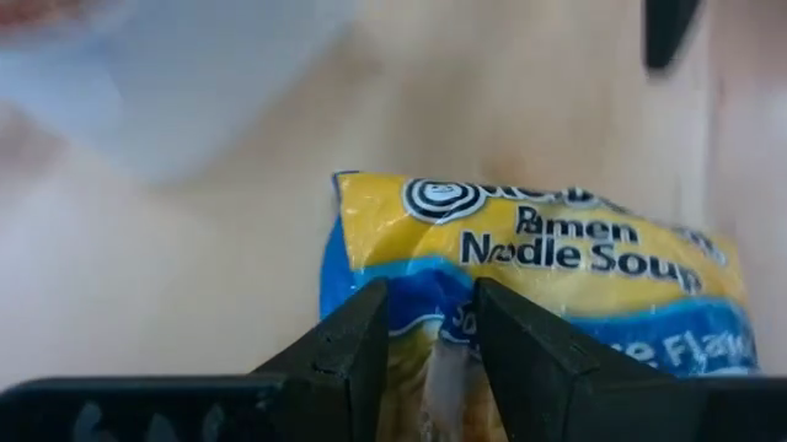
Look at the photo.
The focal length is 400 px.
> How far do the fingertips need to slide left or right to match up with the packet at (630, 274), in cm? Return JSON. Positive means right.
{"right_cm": 4.8}
